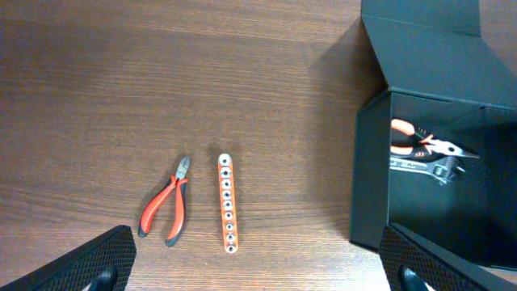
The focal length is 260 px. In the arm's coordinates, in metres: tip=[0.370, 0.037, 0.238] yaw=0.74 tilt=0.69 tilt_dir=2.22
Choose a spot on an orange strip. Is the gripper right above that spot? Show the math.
Orange strip: pixel (228, 203)
Where the gripper would land: (244, 217)
Error right in the image ≈ -0.020 m
Error up in the image ≈ 0.017 m
Image right, in the arm's axes = (cos(yaw), sin(yaw)) = (cos(0.74), sin(0.74)) = (0.738, 0.674)
Image up, in the arm's axes = (-sin(yaw), cos(yaw)) = (-0.674, 0.738)
Move = error right × image right + error up × image up = -0.020 × (0.738, 0.674) + 0.017 × (-0.674, 0.738) = (-0.026, -0.001) m
New position = tip + move = (0.370, 0.037) + (-0.026, -0.001) = (0.344, 0.036) m
Distance to move = √((-0.026)² + (-0.001)²) = 0.026 m
Lined up (within 0.02 m)? 0.026 ≥ 0.02, so no
